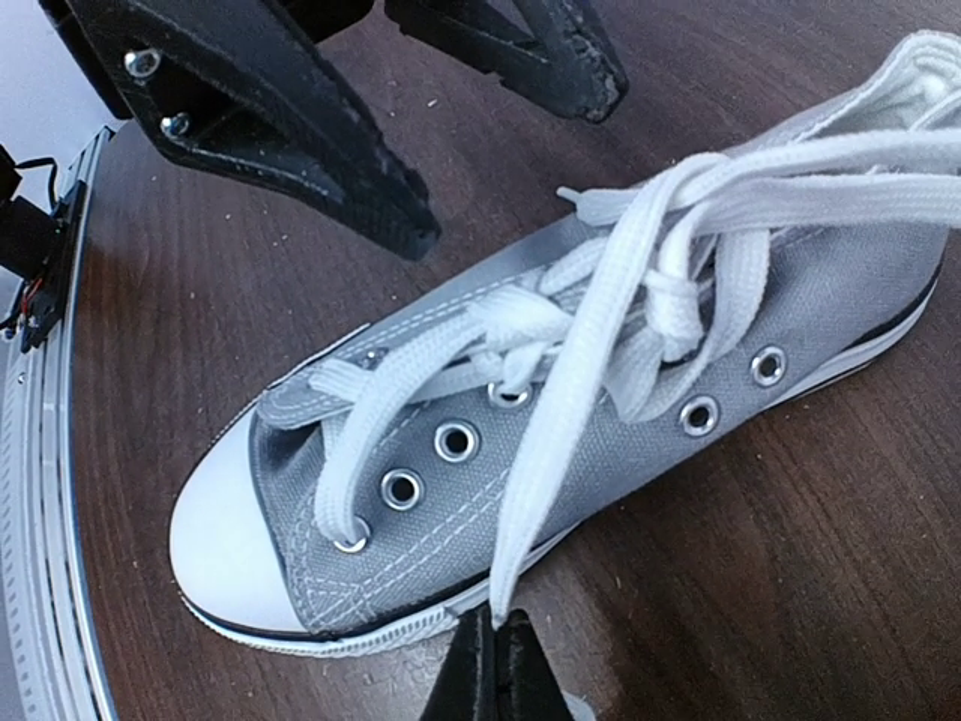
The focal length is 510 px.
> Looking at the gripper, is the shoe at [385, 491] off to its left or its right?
left
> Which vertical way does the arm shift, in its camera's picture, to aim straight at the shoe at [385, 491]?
up
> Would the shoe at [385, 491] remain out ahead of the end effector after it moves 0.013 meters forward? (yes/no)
Yes.
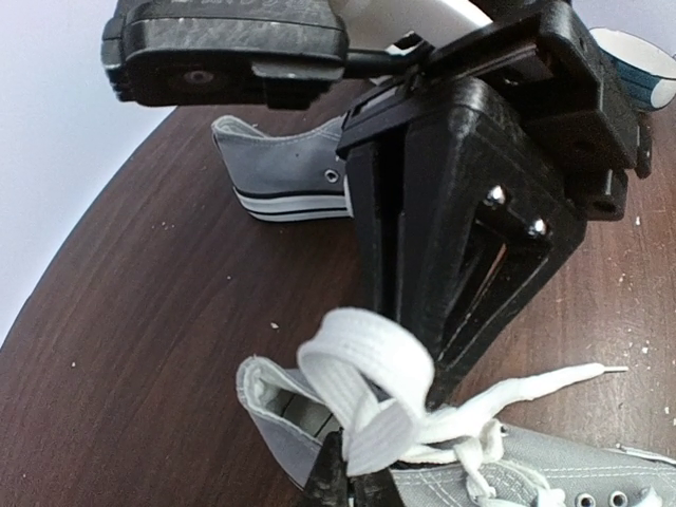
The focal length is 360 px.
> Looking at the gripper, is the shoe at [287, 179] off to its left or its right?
left
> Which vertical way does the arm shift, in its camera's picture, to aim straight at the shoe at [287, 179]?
up
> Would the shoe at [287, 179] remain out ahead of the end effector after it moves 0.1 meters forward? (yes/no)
Yes.
